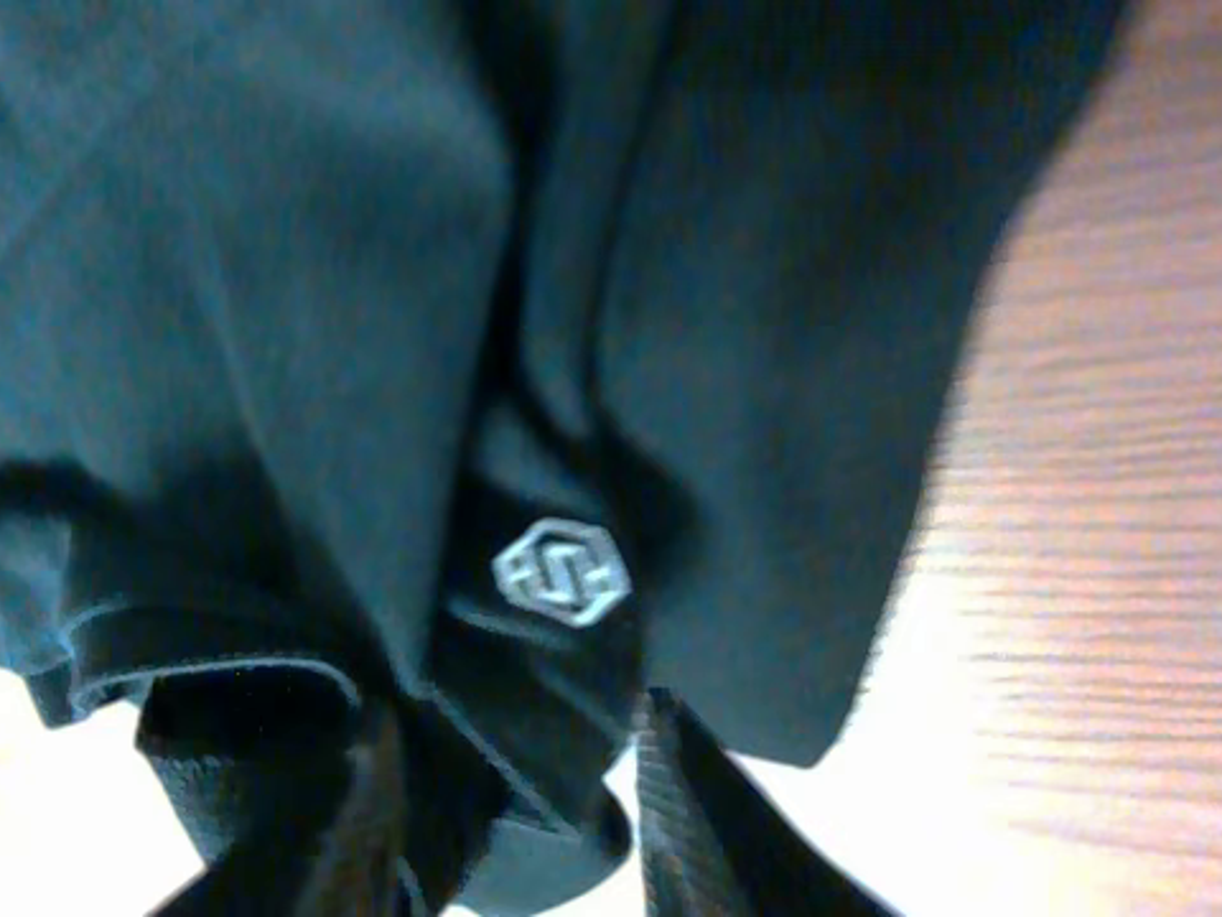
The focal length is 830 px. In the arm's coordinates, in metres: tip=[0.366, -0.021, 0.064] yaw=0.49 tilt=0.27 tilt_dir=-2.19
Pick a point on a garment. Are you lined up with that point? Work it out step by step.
Garment: at (334, 284)
Going straight down, the gripper lands at: (599, 468)
Error right in the picture ≈ -0.048 m
Error up in the picture ≈ 0.030 m
Picture right, in the arm's axes = (cos(yaw), sin(yaw)) = (cos(0.49), sin(0.49)) = (0.882, 0.471)
Picture up, in the arm's axes = (-sin(yaw), cos(yaw)) = (-0.471, 0.882)
Move = error right × picture right + error up × picture up = -0.048 × (0.882, 0.471) + 0.030 × (-0.471, 0.882) = (-0.056, 0.004) m
New position = tip + move = (0.366, -0.021) + (-0.056, 0.004) = (0.310, -0.017) m
Distance to move = √((-0.056)² + 0.004²) = 0.056 m
Lined up (within 0.02 m)? 0.056 ≥ 0.02, so no
